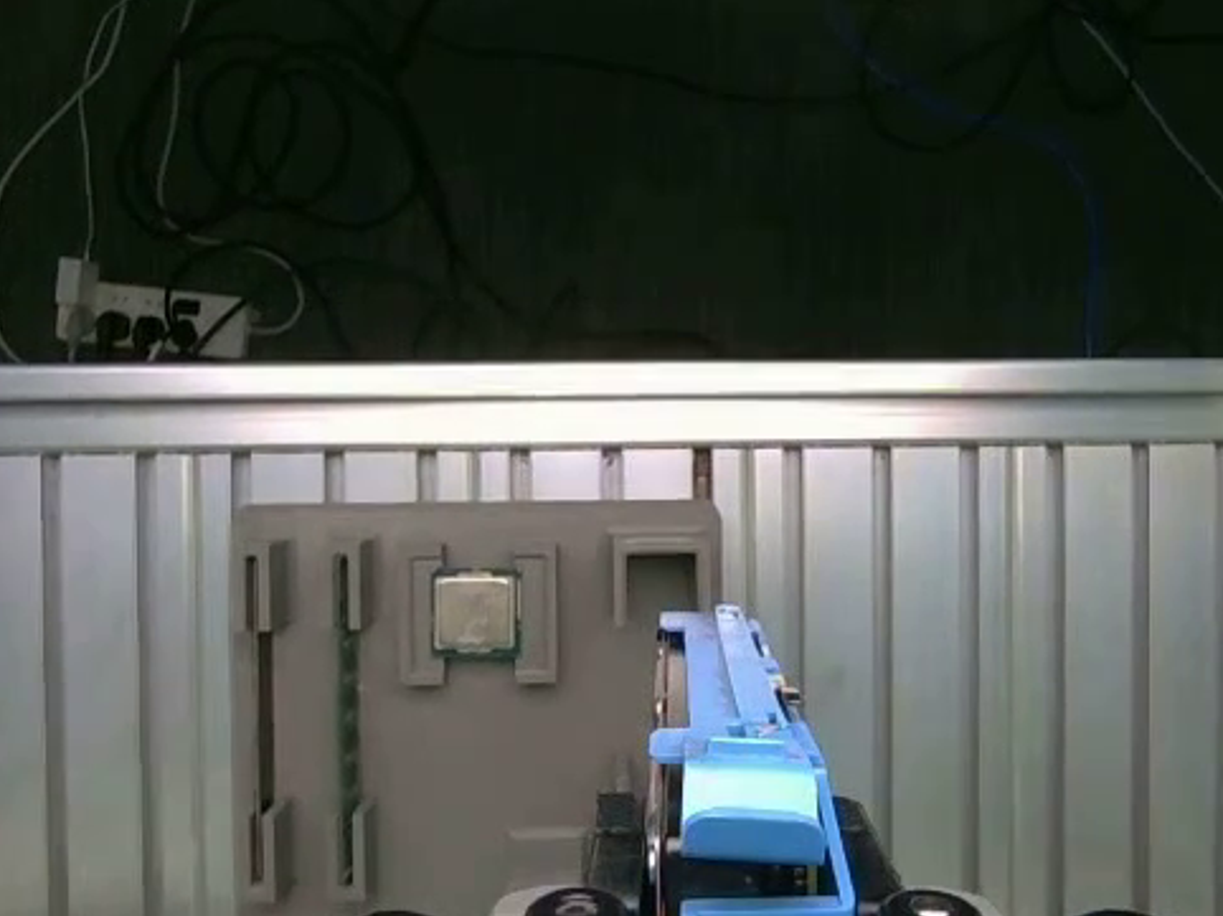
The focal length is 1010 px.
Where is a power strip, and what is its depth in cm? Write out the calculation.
Location: (115, 318)
Opposite edges: (55, 299), (248, 345)
Span in the image = sqrt((248 - 55)**2 + (345 - 299)**2) = 198 px
Real span ~ 23.7 cm
Depth = focal length * real span / span in the image = 1010 * 23.7 / 198 = 120.9 cm
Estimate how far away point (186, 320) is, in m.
1.24
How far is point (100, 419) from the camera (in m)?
0.43
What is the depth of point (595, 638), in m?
0.43
